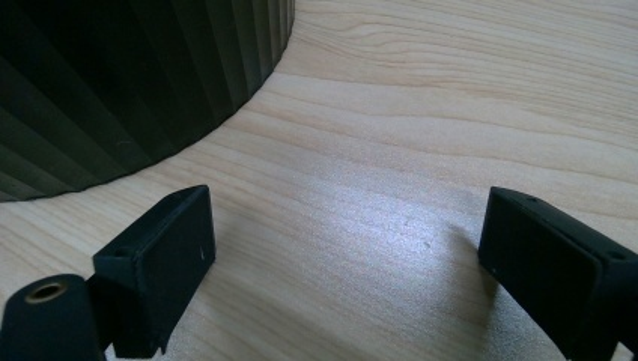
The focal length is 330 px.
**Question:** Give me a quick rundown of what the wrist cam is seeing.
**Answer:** The view looks down at a light wood-grain surface with a soft patch of glare near the middle. A dark, ribbed, curved object that looks like a bin fills the upper left corner. Two black gripper fingers are open at the lower left and right, with nothing between them.

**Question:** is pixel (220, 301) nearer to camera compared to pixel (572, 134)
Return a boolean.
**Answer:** True

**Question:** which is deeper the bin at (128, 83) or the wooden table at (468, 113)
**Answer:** Probably the wooden table.

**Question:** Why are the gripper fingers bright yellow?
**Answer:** They aren't, they're black.

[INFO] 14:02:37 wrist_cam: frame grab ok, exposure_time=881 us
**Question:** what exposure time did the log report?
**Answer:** The log reported an exposure time of 881 us.

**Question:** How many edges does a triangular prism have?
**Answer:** A triangular prism has nine edges.

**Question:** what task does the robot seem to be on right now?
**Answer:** Unclear; open, empty gripper near a bin-like object

